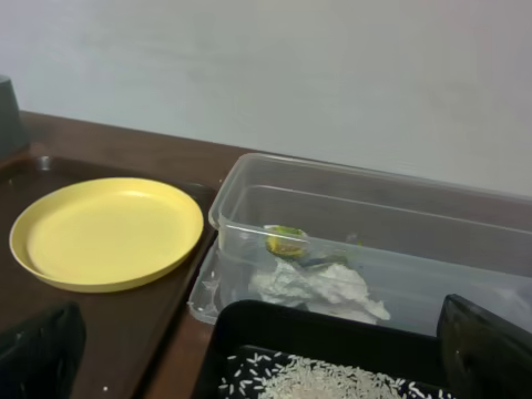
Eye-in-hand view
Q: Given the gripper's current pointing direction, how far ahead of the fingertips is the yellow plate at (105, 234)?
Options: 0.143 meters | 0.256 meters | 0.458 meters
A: 0.256 meters
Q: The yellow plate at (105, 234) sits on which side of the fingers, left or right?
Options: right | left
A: left
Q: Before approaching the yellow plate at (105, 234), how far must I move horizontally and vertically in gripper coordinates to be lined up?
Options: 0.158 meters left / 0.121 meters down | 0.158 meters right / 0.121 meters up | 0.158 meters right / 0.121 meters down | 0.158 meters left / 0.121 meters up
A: 0.158 meters left / 0.121 meters down
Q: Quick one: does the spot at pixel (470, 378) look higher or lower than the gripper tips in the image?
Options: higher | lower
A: lower
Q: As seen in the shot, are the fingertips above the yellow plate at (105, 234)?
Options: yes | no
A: no
